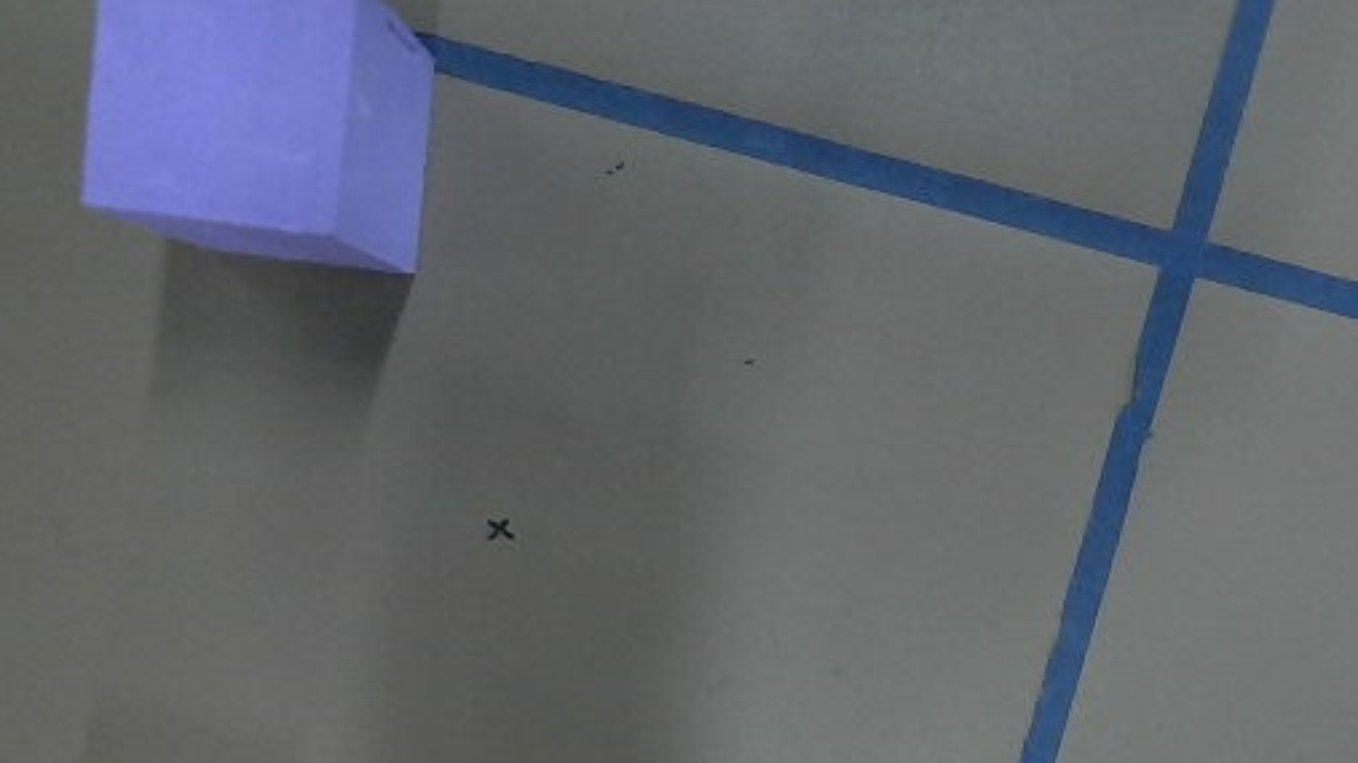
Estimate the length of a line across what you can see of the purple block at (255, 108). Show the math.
Real size ~ 8.0 cm
Edge pixels: (92, 88), (427, 130)
Size in pixels = sqrt((427 - 92)**2 + (130 - 88)**2) = 338 px
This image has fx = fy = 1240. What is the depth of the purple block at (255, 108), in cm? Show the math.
Depth = focal length * real size / size in pixels = 1240 * 8.0 / 338 = 29.3 cm
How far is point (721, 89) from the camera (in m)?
0.344
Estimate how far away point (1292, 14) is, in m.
0.344
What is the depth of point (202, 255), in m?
0.346
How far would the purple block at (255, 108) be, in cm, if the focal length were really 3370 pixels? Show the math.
Depth = focal length * real size / size in pixels = 3370 * 8.0 / 338 = 79.8 cm
